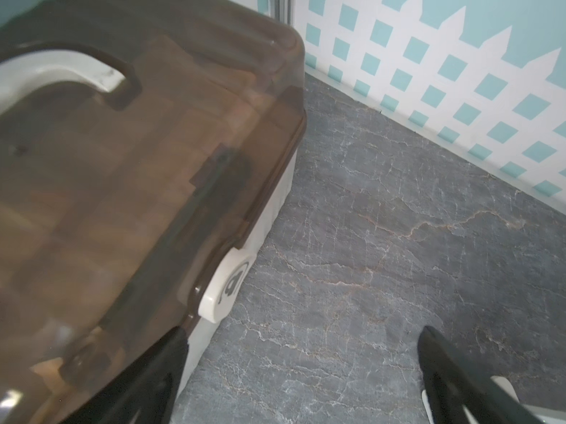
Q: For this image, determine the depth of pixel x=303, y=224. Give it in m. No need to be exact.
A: 0.34
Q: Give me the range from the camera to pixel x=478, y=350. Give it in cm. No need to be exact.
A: 29
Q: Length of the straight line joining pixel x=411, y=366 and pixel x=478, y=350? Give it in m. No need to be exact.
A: 0.09
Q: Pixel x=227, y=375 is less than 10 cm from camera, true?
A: nope
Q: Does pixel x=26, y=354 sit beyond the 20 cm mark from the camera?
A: nope
